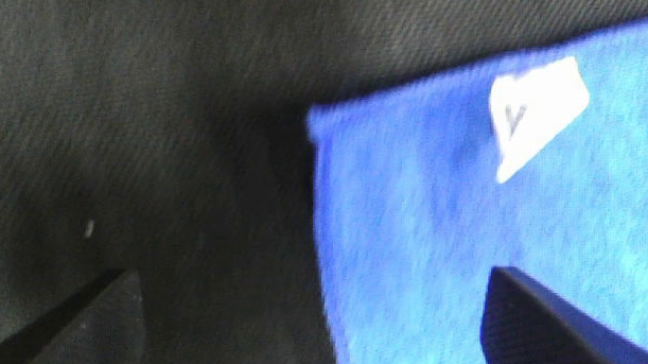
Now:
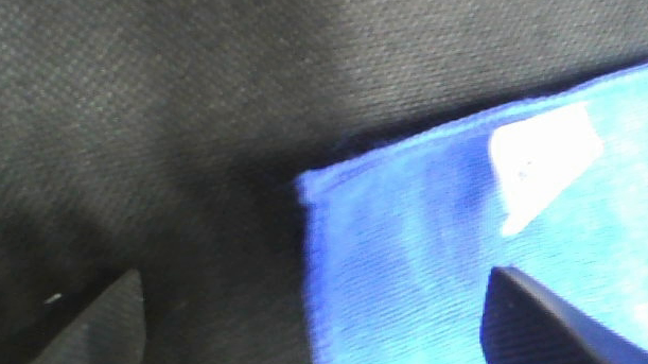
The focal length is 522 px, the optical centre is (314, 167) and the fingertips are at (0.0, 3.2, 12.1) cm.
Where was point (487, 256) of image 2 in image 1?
[480, 202]
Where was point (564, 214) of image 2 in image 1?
[555, 166]
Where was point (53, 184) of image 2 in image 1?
[90, 123]
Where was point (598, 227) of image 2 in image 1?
[587, 180]
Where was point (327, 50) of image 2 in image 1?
[337, 3]
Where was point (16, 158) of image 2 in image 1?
[58, 96]
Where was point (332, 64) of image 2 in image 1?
[342, 17]
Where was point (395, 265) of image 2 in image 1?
[394, 208]
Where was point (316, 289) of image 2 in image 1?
[323, 227]
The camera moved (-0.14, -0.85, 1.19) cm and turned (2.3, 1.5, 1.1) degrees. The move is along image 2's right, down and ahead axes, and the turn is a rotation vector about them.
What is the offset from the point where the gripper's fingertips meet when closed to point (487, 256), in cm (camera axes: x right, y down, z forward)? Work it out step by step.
Same point in image 1: (480, 202)
Lens distortion: small
With the camera's turn undone = (480, 202) rotated by (-2.3, -1.5, -1.1) degrees = (466, 220)
Parallax in y = 220 - 256 = -36 px
Pixels from centre = 220 - 167 = 53 px
Depth = (focal length * move down - pixels from centre * move ahead) / parallax = (522 * (-0.85) - 53 * 1.19) / (-36) = (-443.7 - 63.07) / (-36) = -506.77 / (-36) = 14.1 cm
Right of the camera = (x - centre x) * depth / focal length = (487 - 314) * 14.1 / 522 = 4.7 cm
Down from the camera = (y - centre y) * depth / focal length = (256 - 167) * 14.1 / 522 = 2.4 cm
Offset = (right, down, depth) - fingertips = (4.7, 2.4, 14.1) - (0.0, 3.2, 12.1) = (4.7, -0.8, 2.0) cm
If I closed now, would that point be between the fingertips? no
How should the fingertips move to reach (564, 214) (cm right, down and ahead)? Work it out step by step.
Same point in image 1: (555, 166)
Lens distortion: small
With the camera's turn undone = (555, 166) rotated by (-2.3, -1.5, -1.1) degrees = (539, 182)
Parallax in y = 182 - 214 = -32 px
Pixels from centre = 182 - 167 = 15 px
Depth = (focal length * move down - pixels from centre * move ahead) / parallax = (522 * (-0.85) - 15 * 1.19) / (-32) = (-443.7 - 17.85) / (-32) = -461.55 / (-32) = 14.4 cm
Right of the camera = (x - centre x) * depth / focal length = (564 - 314) * 14.4 / 522 = 6.9 cm
Down from the camera = (y - centre y) * depth / focal length = (214 - 167) * 14.4 / 522 = 1.3 cm
Offset = (right, down, depth) - fingertips = (6.9, 1.3, 14.4) - (0.0, 3.2, 12.1) = (6.9, -1.9, 2.3) cm
If I closed now, would that point be between the fingertips? no
